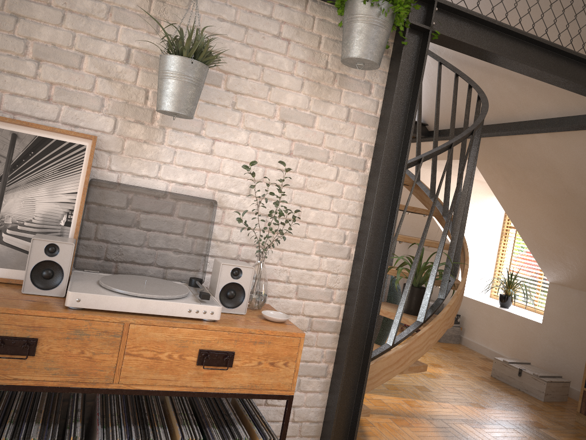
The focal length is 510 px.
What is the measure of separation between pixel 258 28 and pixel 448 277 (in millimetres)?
1847

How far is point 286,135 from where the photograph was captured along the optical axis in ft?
7.47

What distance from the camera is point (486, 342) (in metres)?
6.32

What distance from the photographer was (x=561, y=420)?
4405 mm

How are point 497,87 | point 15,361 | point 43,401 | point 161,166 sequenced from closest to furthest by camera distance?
1. point 15,361
2. point 43,401
3. point 161,166
4. point 497,87

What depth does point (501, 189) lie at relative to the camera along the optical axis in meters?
5.13

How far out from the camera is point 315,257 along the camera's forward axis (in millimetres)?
2365

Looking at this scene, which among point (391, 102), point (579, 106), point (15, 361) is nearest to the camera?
point (15, 361)

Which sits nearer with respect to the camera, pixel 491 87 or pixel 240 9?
pixel 240 9

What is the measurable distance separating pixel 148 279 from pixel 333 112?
43.4 inches

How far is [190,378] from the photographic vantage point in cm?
172

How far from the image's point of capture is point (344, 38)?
2160mm

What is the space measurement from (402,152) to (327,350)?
1013 millimetres

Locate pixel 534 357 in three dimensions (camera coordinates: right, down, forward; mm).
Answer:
(2689, 1764, 5639)

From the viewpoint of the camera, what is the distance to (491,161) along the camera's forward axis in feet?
16.2

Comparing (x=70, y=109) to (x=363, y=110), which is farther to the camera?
(x=363, y=110)

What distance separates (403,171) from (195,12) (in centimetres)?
117

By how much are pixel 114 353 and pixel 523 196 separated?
436 cm

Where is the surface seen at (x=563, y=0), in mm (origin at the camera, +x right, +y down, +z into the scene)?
(1707, -1244, 3195)

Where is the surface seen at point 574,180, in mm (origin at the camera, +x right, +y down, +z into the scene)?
(2346, -152, 4221)

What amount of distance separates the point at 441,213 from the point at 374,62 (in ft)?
6.85

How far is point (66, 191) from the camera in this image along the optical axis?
6.23ft

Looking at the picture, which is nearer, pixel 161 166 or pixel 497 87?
pixel 161 166
